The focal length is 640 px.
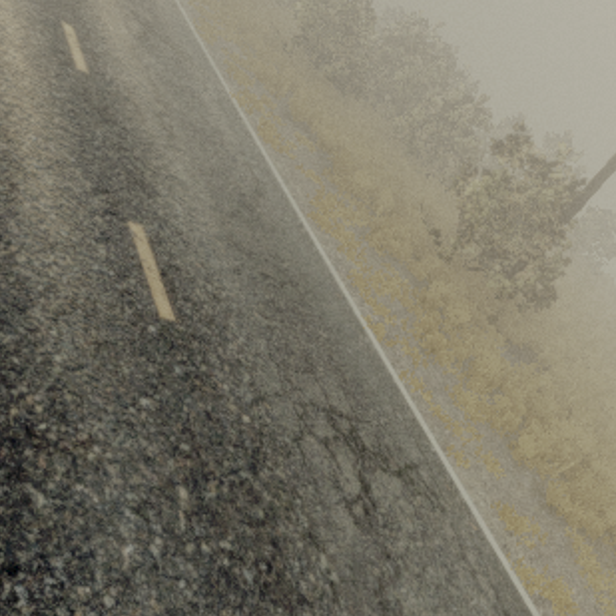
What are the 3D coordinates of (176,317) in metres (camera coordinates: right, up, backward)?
(-1.38, -0.17, -7.25)

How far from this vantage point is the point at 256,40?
2161cm

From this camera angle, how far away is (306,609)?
16.0ft

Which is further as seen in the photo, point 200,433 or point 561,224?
point 561,224

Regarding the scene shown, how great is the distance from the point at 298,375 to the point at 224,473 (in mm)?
2218

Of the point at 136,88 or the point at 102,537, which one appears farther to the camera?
the point at 136,88

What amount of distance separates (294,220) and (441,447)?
5114 mm

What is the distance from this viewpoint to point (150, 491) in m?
5.10

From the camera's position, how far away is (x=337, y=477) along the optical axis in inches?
256

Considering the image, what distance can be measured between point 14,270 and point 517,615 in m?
6.16

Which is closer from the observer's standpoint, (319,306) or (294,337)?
(294,337)

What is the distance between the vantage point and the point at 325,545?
18.4ft

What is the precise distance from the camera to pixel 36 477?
15.5 feet

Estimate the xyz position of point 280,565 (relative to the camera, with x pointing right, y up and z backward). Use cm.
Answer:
(-24, -215, -512)

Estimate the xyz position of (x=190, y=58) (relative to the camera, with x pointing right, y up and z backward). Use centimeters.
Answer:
(-242, 523, -1575)

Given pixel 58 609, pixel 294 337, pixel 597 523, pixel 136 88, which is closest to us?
pixel 58 609

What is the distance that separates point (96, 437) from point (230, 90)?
1211cm

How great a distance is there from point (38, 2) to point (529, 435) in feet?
35.8

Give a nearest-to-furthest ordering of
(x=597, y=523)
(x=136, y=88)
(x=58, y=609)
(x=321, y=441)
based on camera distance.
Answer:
(x=58, y=609), (x=321, y=441), (x=597, y=523), (x=136, y=88)

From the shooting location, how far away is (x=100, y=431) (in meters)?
5.37

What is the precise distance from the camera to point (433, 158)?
77.3 ft

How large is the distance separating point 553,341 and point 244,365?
35.9 ft

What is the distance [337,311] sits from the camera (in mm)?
9892
